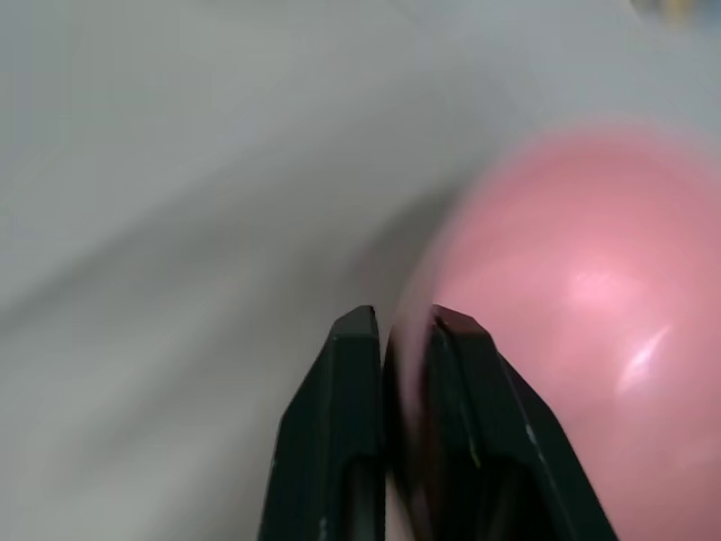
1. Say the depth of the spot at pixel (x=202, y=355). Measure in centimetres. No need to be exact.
12
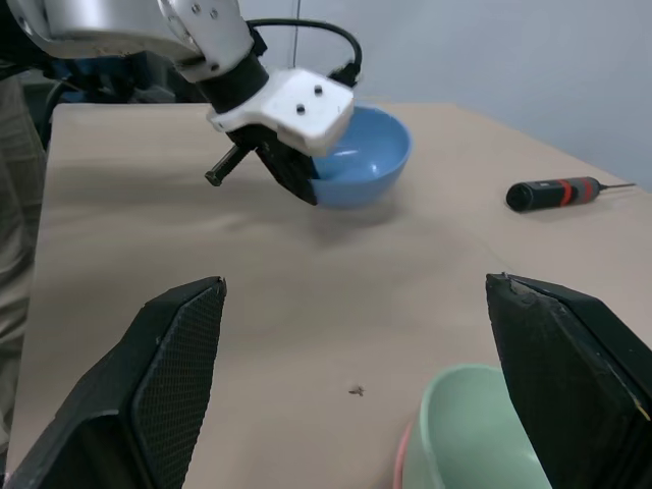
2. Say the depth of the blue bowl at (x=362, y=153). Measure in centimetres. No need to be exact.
42
